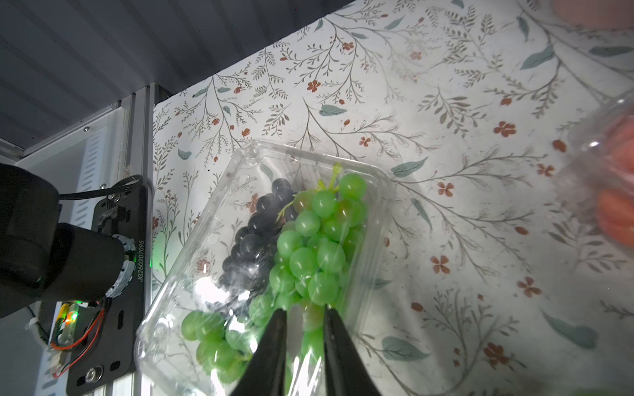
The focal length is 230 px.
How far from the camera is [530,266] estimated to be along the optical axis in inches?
6.61

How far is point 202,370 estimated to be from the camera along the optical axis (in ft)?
0.48

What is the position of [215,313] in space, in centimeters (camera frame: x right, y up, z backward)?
(-7.1, -7.5, -15.7)

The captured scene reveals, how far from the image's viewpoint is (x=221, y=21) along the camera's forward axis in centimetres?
35.5

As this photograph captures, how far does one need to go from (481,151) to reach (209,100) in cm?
34.7

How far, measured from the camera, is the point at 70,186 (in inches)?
12.74

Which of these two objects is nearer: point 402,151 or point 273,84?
point 402,151

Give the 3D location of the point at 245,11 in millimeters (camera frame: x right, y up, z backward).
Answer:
(-117, 283, -357)

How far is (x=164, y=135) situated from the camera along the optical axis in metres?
0.32

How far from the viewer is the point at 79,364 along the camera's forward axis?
20.2cm

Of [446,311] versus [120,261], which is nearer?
[446,311]

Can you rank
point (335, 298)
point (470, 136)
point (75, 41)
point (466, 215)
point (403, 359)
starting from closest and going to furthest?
point (335, 298) → point (403, 359) → point (466, 215) → point (470, 136) → point (75, 41)

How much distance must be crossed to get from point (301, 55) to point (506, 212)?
0.985 feet

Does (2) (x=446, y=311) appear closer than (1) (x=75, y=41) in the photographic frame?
Yes

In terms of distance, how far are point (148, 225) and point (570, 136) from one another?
1.393ft

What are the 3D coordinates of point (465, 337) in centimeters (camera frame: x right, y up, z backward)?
(10.1, -8.8, -16.0)

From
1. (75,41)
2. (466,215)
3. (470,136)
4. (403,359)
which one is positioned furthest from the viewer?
(75,41)

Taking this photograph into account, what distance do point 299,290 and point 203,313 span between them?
73 mm

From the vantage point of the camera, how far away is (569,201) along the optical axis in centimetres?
17.8

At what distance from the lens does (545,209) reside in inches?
7.09

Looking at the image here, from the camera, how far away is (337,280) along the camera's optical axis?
139 millimetres

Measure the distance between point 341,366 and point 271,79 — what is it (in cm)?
33.1

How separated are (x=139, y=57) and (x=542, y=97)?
1.749ft
